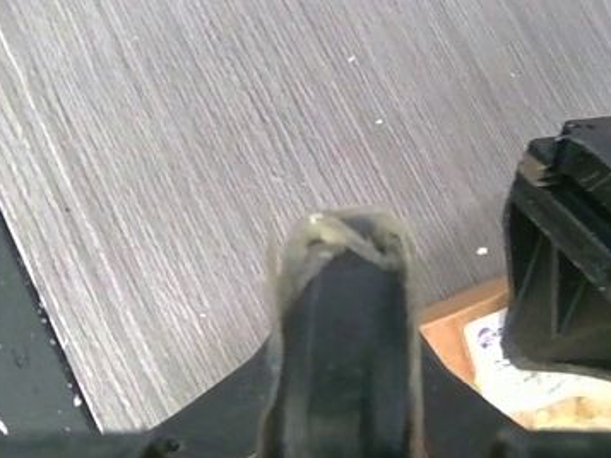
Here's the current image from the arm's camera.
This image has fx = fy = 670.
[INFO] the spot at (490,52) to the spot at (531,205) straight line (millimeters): 190
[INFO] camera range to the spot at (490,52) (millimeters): 343
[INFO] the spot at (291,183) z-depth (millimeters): 315
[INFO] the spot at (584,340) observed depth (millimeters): 188
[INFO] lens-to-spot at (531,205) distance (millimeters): 177
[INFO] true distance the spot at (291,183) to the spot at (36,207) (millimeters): 111
